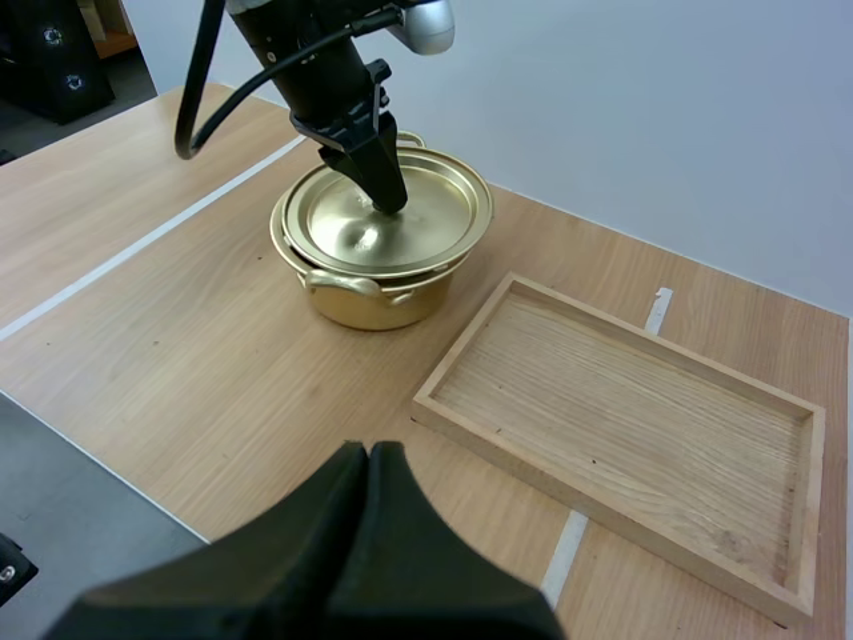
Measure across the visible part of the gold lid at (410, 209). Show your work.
True size ≈ 16.3 cm
Opposite edges: (288, 240), (488, 190)
Size in pixels = √((488 − 288)² + (240 − 190)²) = 206 px
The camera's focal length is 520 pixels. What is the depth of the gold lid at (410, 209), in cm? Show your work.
Depth = focal length × true size ÷ size in pixels = 520 × 16.3 ÷ 206 = 41.1 cm
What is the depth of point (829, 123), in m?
0.390
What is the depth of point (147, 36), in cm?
71.6
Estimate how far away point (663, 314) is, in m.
0.463
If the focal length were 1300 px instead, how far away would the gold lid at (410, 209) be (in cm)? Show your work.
Depth = focal length × true size ÷ size in pixels = 1300 × 16.3 ÷ 206 = 102.9 cm
